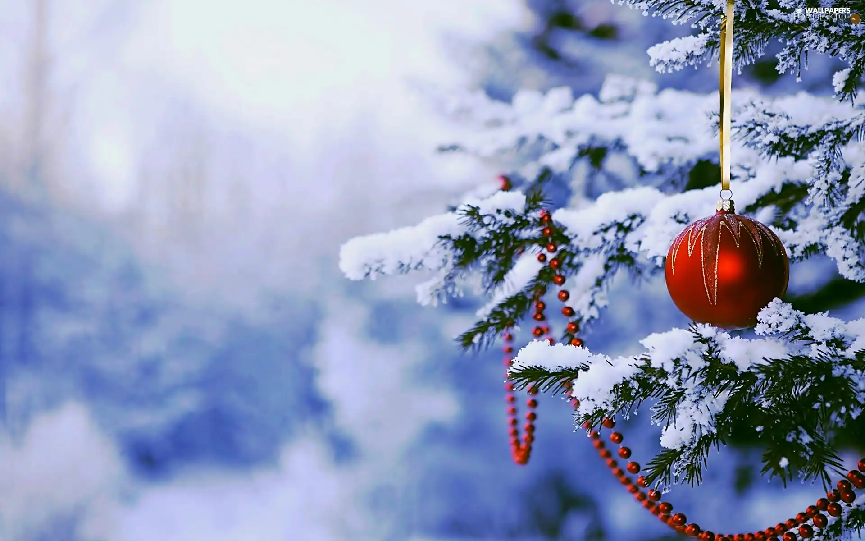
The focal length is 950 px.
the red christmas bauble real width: 0.07 m
